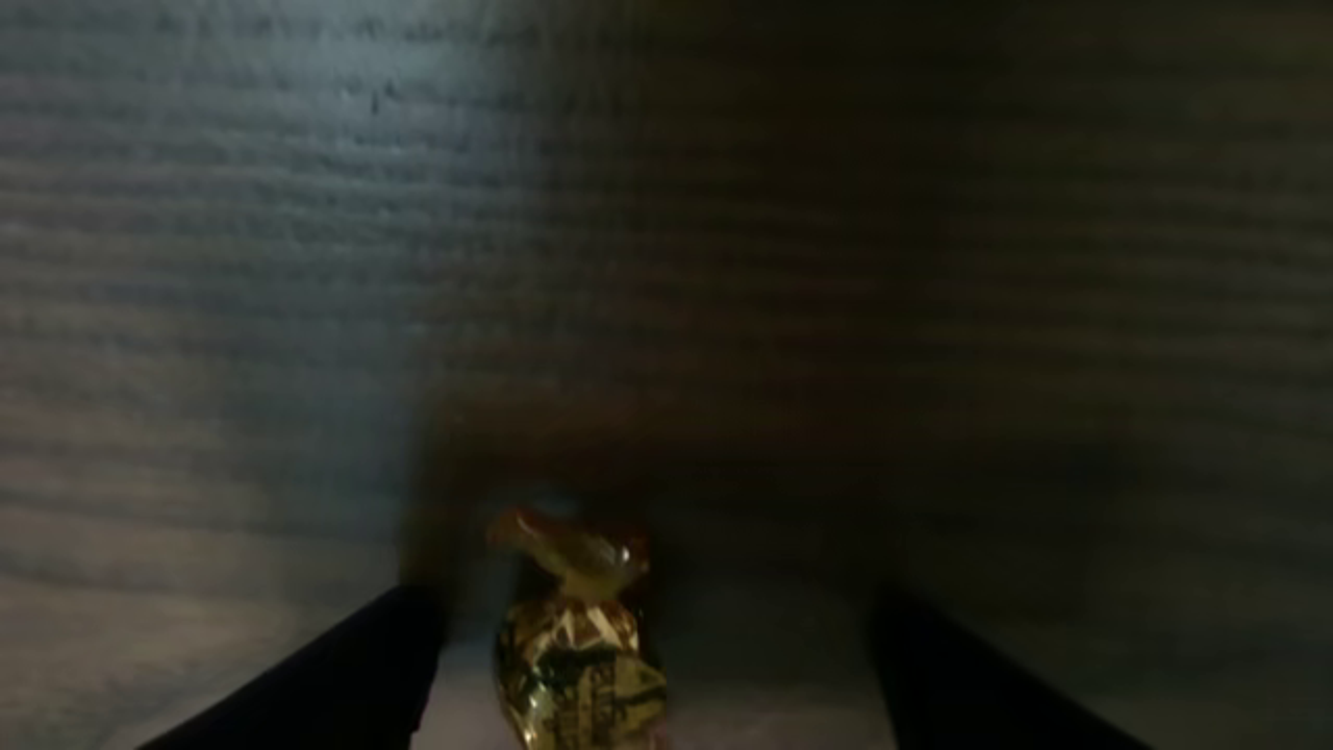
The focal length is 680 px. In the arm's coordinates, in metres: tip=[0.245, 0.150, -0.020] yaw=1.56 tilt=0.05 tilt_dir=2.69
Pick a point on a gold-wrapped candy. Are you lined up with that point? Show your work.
Gold-wrapped candy: pixel (580, 686)
Where the gripper would land: (665, 590)
Error right in the picture ≈ -0.010 m
Error up in the picture ≈ 0.005 m, ignoring height (the point only appears below the landing spot because of the viewpoint)
Picture right, in the arm's axes = (cos(yaw), sin(yaw)) = (cos(1.56), sin(1.56)) = (0.011, 1.000)
Picture up, in the arm's axes = (-sin(yaw), cos(yaw)) = (-1.000, 0.011)
Move = error right × picture right + error up × picture up = -0.010 × (0.011, 1.000) + 0.005 × (-1.000, 0.011) = (-0.005, -0.010) m
Goal = tip + move = (0.245, 0.150) + (-0.005, -0.010) = (0.240, 0.140) m
Distance to move = √((-0.005)² + (-0.010)²) = 0.011 m
Lined up (within 0.02 m)? 0.011 < 0.02, so yes
